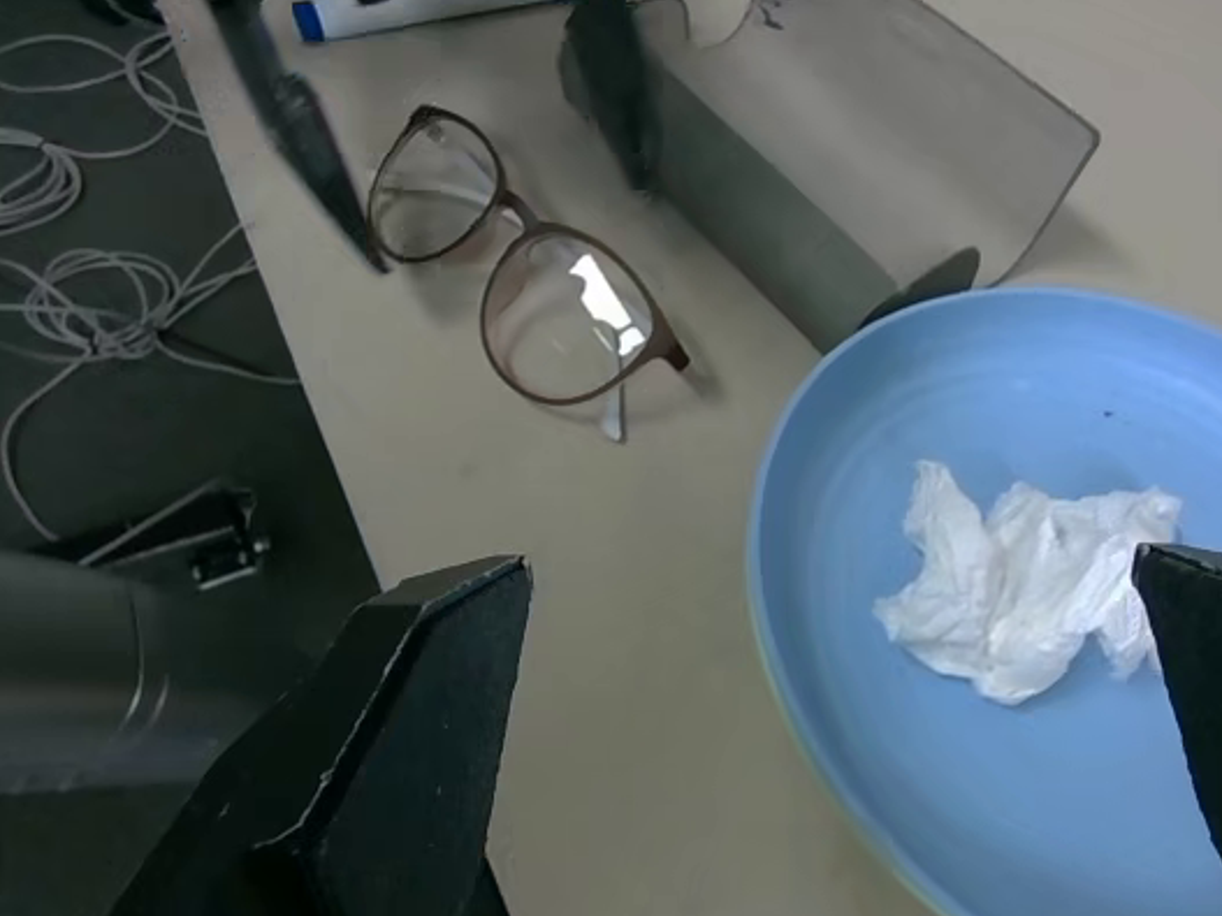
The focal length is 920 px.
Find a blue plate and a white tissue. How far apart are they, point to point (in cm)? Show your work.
Blue plate: at (1044, 822), depth ~ 20.0 cm
White tissue: at (1012, 590), depth ~ 20.5 cm
Gap in the image plane ~ 5.1 cm
Depth gap = 20.5 - 20.0 = 0.5 cm
Straight-line distance = sqrt(gap in the image plane**2 + depth gap**2) = sqrt(5.1**2 + 0.5**2) = 5.1 cm
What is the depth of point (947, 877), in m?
0.182
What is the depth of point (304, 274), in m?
0.267
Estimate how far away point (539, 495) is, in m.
0.239
